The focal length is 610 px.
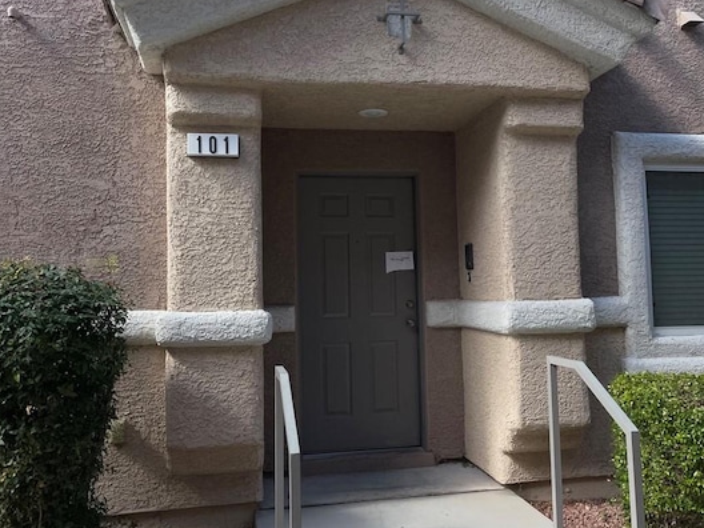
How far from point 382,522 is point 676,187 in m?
3.37

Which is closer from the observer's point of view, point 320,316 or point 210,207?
point 210,207

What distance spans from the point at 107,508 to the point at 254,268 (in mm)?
1704

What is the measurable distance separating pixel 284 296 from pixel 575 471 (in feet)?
7.94

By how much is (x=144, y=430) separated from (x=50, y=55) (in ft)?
8.19

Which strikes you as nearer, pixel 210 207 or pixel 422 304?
pixel 210 207

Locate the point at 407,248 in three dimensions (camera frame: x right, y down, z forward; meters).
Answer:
(0.44, -0.12, 4.91)

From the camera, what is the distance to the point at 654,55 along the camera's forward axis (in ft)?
15.7

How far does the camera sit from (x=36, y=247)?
386cm

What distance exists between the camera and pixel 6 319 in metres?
3.02

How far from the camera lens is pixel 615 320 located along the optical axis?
453 cm

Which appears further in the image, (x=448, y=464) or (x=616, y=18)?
(x=448, y=464)

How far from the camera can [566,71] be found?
407cm

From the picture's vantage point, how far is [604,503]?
4433 millimetres

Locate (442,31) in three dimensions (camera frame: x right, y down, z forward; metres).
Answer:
(0.58, -1.50, 3.91)

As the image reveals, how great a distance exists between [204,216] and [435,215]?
6.30ft

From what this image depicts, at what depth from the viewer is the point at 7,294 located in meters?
3.12

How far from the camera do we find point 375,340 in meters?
4.86

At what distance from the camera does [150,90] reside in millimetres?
4032

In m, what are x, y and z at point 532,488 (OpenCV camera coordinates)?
(1.25, 1.56, 4.34)

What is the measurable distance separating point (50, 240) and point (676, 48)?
483 cm
